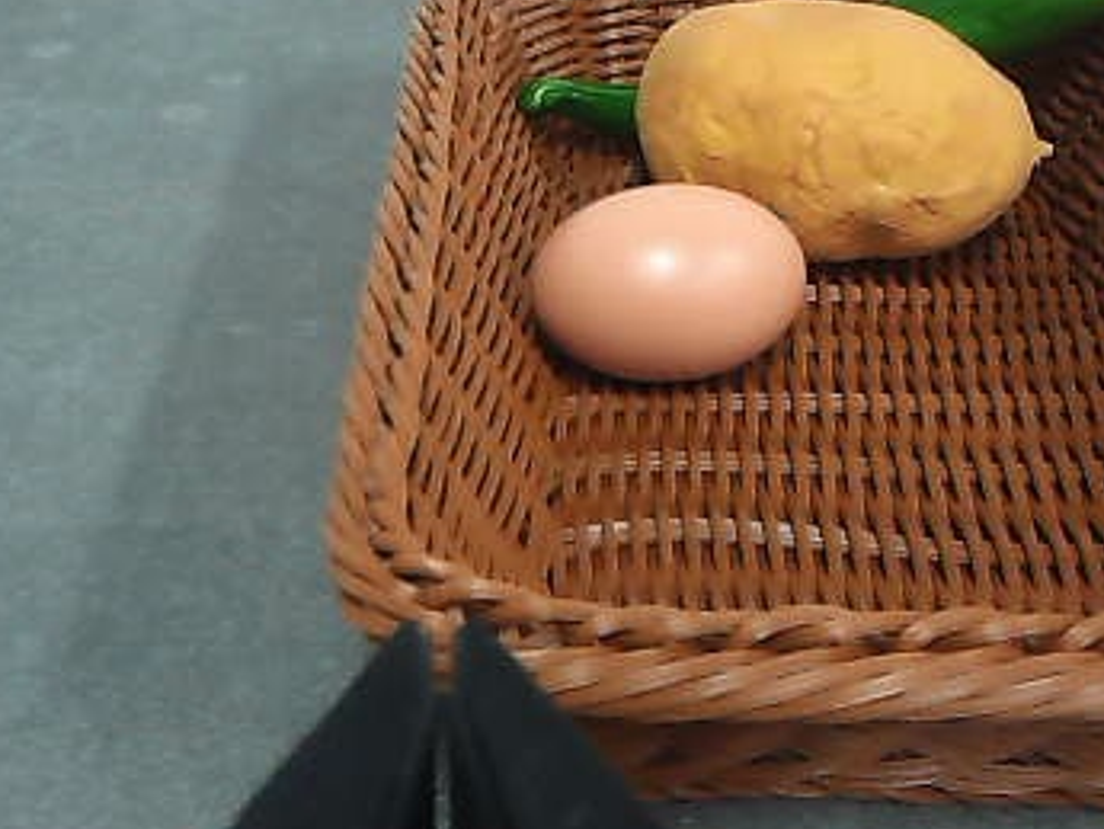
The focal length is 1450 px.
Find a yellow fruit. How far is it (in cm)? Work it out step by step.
Pixel: (856, 120)
Endpoints: (666, 32), (1004, 208)
Span in pixels = sqrt((1004 - 666)**2 + (208 - 32)**2) = 381 px
True span ~ 9.0 cm
Depth = focal length * true span / span in pixels = 1450 * 9.0 / 381 = 34.3 cm
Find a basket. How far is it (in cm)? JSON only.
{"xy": [1064, 520], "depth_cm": 28.7}
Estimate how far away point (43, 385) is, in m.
0.357
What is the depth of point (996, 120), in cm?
33.1
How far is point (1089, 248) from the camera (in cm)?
35.8
